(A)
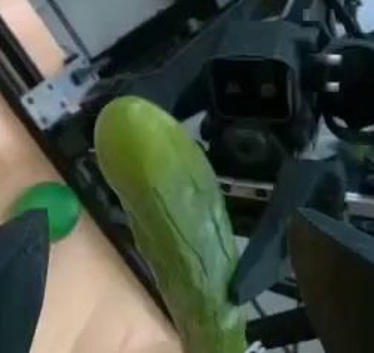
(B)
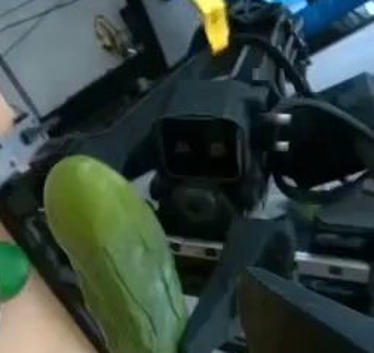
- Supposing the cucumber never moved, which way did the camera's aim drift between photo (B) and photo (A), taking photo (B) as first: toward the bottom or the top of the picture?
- The bottom
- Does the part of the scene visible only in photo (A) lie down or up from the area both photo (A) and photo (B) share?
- Down
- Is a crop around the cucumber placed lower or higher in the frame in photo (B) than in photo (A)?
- Lower
